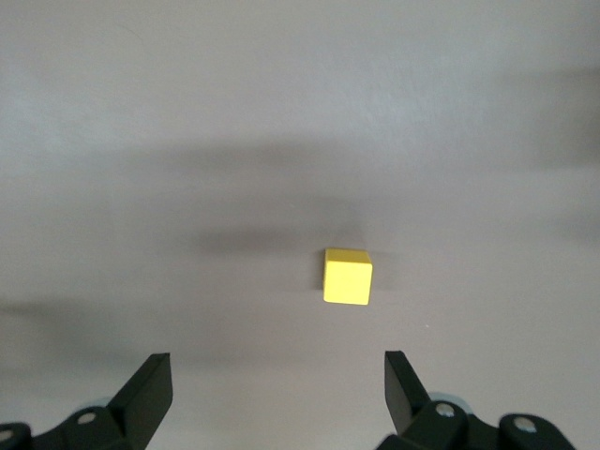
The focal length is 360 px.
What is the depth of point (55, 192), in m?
0.448
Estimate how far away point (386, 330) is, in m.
0.470
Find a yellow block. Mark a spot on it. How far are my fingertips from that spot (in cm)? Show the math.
Where the fingertips would meet: pixel (278, 358), depth: about 16.4 cm
Yellow block: pixel (348, 276), depth: about 40.2 cm
Forward = object depth - fingertip depth = 40.2 - 16.4 = 23.8 cm
Right of the fingertips: about 6.2 cm
Down from the fingertips: about -0.5 cm
Straight-line distance = sqrt(forward^2 + right^2 + down^2) = sqrt(23.8^2 + 6.2^2 + (-0.5)^2) = 24.6 cm
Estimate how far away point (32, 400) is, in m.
0.535
